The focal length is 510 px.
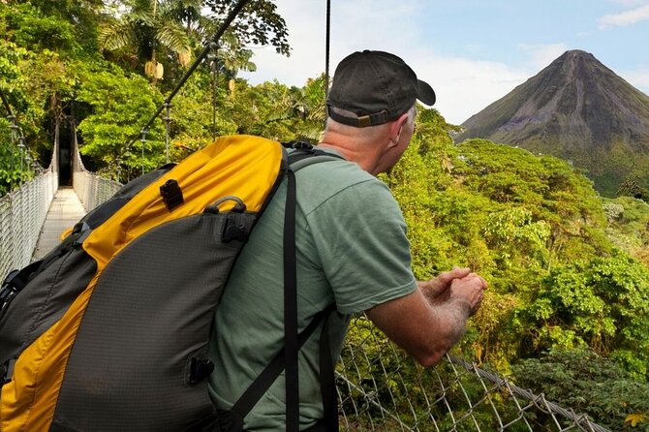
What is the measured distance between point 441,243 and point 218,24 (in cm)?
1008

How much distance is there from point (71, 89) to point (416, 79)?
21155 millimetres

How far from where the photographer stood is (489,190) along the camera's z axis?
22.6 metres

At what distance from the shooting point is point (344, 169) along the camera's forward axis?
0.79 metres

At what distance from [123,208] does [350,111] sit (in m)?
0.42

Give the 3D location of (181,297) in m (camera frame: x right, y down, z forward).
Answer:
(-0.20, 0.11, 0.70)

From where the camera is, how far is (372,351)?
3.87m

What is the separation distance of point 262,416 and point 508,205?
20957mm

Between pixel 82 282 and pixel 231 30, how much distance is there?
318cm

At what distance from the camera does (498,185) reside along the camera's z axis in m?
22.6

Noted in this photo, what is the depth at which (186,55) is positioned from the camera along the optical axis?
69.9 ft

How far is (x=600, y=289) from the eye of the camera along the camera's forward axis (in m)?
12.5

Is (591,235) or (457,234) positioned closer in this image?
(457,234)

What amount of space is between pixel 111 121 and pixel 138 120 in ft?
3.23

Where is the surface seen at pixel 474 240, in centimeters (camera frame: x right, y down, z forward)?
(486, 80, 1656)

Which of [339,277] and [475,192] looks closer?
[339,277]

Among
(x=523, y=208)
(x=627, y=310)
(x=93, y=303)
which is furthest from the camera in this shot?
(x=523, y=208)

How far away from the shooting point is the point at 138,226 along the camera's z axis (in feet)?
2.48

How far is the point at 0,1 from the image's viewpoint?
19.4 metres

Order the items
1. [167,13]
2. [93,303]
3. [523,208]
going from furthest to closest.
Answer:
[167,13]
[523,208]
[93,303]

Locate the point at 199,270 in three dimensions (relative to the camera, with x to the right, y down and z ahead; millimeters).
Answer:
(-174, 76, 707)

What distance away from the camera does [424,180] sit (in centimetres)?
1762

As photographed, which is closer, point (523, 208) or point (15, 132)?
point (15, 132)
